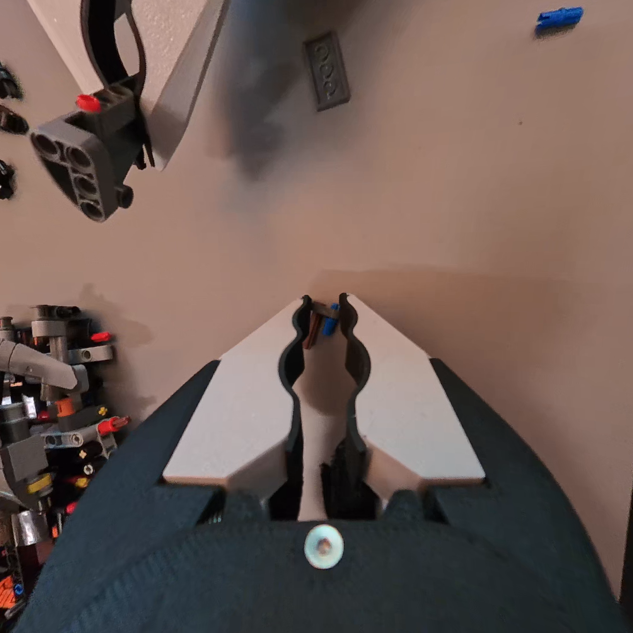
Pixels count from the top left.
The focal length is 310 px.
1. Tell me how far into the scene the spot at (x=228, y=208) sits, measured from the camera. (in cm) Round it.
Roughly 17 cm.
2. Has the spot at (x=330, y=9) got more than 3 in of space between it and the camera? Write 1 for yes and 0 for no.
1
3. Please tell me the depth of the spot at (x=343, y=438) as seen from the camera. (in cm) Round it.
16 cm from the camera.
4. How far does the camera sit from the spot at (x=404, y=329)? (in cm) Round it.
It's 15 cm away.
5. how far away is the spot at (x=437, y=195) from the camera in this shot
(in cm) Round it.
About 14 cm from the camera.
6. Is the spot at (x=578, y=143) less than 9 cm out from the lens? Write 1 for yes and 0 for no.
0
